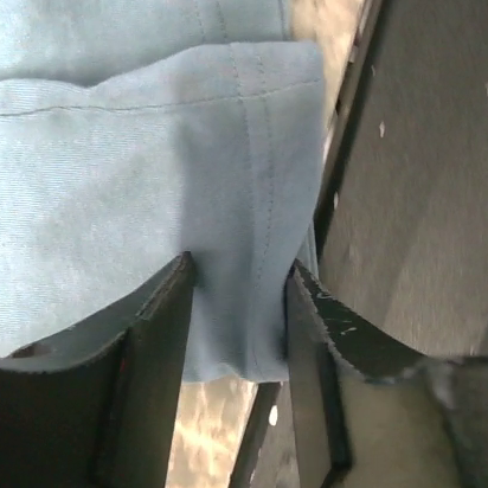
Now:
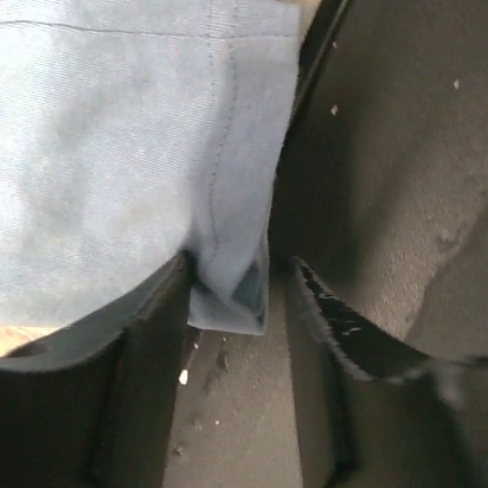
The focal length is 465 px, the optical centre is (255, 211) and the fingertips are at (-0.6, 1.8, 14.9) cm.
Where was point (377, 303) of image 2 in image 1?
[453, 303]
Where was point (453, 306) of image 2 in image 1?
out of view
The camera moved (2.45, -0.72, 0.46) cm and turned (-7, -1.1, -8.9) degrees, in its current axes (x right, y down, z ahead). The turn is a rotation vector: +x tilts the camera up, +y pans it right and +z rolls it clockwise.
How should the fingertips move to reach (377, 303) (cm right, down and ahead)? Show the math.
Match in image 1: (453, 303)
Lens distortion: small
With the camera's turn undone = (453, 303) rotated by (7, 1.1, 8.9) degrees = (447, 275)
Parallax in x = 447 − 377 = 70 px
Pixels from centre = 447 − 255 = 192 px
Depth = (focal length × move right − pixels from centre × move ahead) ÷ parallax = (465 × 2.45 − 192 × 0.46) ÷ 70 = (1139.25 − 88.32) ÷ 70 = 1050.93 ÷ 70 = 15.0 cm
Right of the camera = (x − centre x) × depth ÷ focal length = (377 − 255) × 15.0 ÷ 465 = 3.9 cm
Down from the camera = (y − centre y) × depth ÷ focal length = (303 − 211) × 15.0 ÷ 465 = 3.0 cm
Offset = (right, down, depth) − fingertips = (3.9, 3.0, 15.0) − (-0.6, 1.8, 14.9) = (4.5, 1.2, 0.1) cm
Would closing now pinch that exact spot? maybe
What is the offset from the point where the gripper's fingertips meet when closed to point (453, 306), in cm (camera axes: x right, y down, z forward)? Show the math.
Match in image 1: out of view, so can't triangulate
Depth by eye ≈ 15.4 cm
Right of the camera = (x − centre x) × depth ÷ focal length = (453 − 255) × 15.4 ÷ 465 = 6.6 cm
Down from the camera = (y − centre y) × depth ÷ focal length = (306 − 211) × 15.4 ÷ 465 = 3.1 cm
Offset = (right, down, depth) − fingertips = (6.6, 3.1, 15.4) − (-0.6, 1.8, 14.9) = (7.2, 1.3, 0.5) cm
Would closing now pinch that exact spot? no
